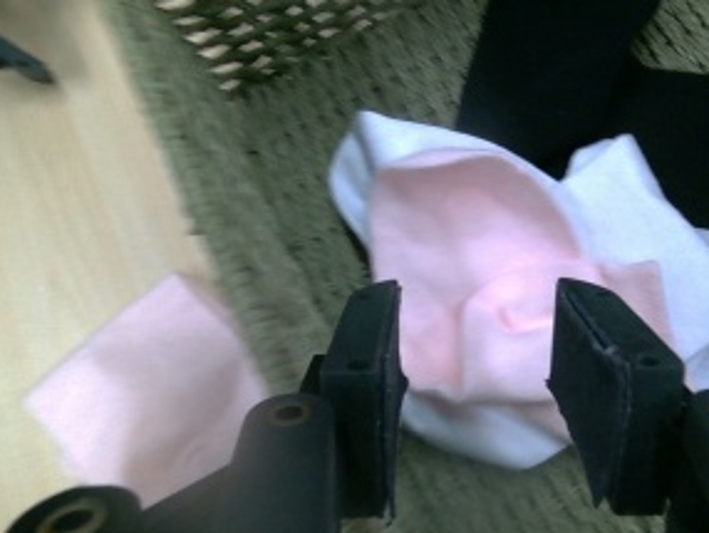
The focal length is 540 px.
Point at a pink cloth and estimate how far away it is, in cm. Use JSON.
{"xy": [472, 241], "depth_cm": 20.6}
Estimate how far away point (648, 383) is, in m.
0.07
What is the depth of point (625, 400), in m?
0.07
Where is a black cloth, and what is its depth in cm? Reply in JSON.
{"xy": [561, 92], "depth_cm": 22.7}
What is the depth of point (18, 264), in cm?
26.5
